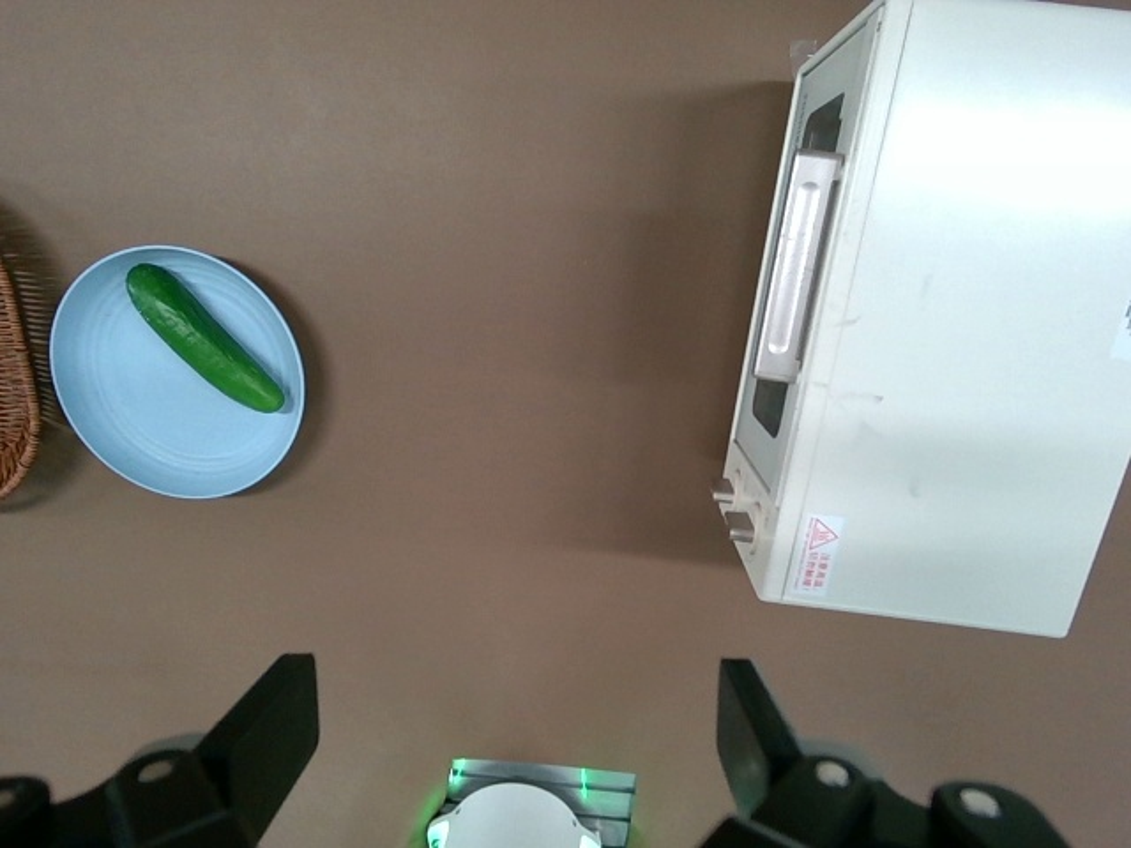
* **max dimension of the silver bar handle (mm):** 131
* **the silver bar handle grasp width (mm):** 24
